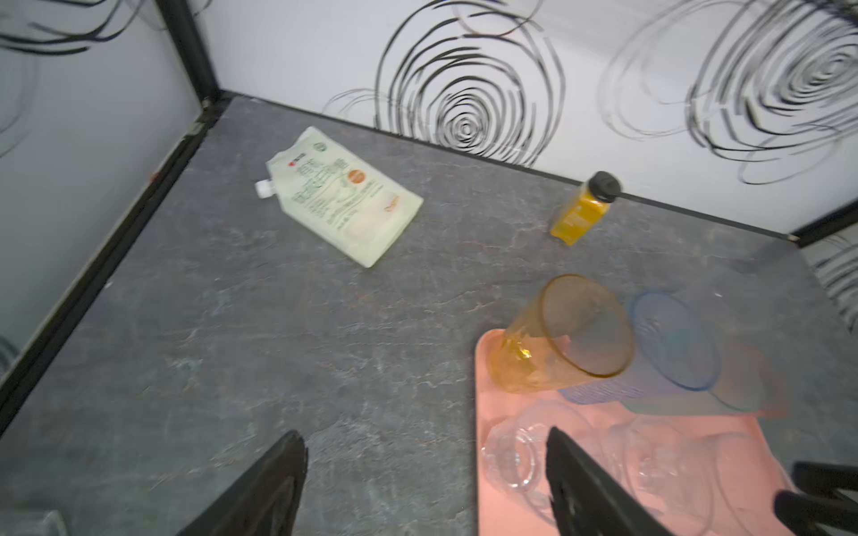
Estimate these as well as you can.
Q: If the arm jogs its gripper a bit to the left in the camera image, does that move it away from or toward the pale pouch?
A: toward
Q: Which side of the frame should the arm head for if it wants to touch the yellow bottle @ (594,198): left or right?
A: right
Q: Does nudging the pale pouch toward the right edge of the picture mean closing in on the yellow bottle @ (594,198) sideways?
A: yes
